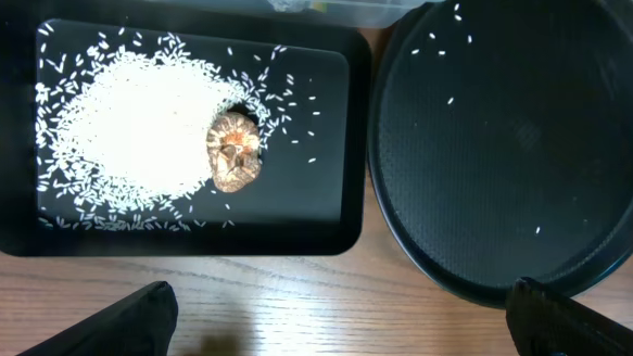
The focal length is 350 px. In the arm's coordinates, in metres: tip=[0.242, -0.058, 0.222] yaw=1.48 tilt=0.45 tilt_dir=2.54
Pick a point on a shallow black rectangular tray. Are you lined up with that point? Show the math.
Shallow black rectangular tray: at (298, 210)
Where the gripper would land: (282, 195)
Gap right in the image ≈ 0.014 m
Gap up in the image ≈ -0.014 m
Image right, in the arm's axes = (cos(yaw), sin(yaw)) = (cos(1.48), sin(1.48)) = (0.091, 0.996)
Image up, in the arm's axes = (-sin(yaw), cos(yaw)) = (-0.996, 0.091)
Move = gap right × image right + gap up × image up = 0.014 × (0.091, 0.996) + (-0.014) × (-0.996, 0.091) = (0.015, 0.013) m
Goal = tip + move = (0.242, -0.058) + (0.015, 0.013) = (0.257, -0.045) m
Distance to move = √(0.015² + 0.013²) = 0.01985 m
Lined up (within 0.02 m)? 0.01985 < 0.02, so yes
